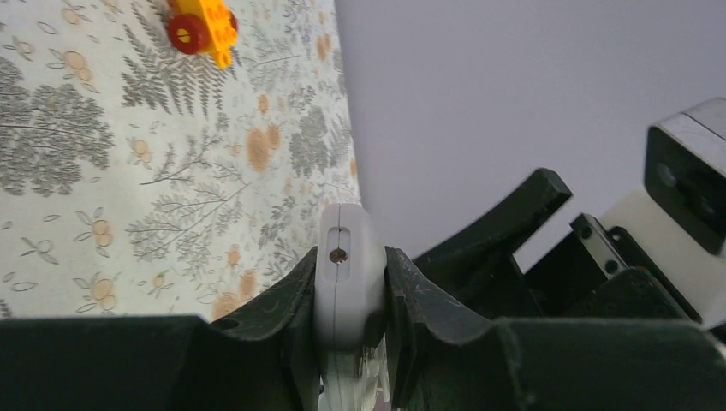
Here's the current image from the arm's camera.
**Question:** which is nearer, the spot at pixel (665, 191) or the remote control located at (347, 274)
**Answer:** The remote control located at (347, 274).

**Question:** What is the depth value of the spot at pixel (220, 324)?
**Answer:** 0.075 meters.

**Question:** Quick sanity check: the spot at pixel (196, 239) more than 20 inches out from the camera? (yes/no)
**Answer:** No.

